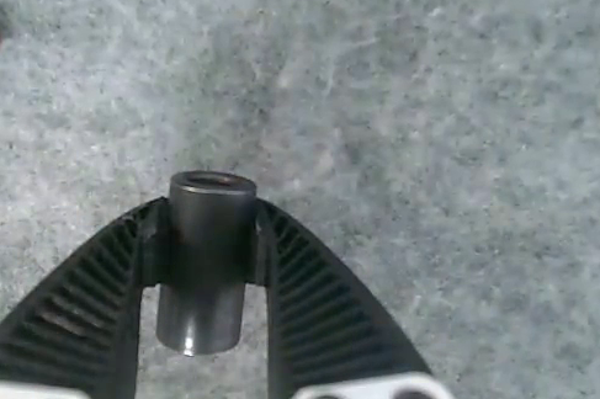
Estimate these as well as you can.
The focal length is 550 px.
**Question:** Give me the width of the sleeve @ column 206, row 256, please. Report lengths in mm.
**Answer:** approx. 18mm

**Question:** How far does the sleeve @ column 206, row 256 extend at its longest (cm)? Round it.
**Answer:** approx. 4cm

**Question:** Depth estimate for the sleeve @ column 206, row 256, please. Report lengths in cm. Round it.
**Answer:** approx. 12cm

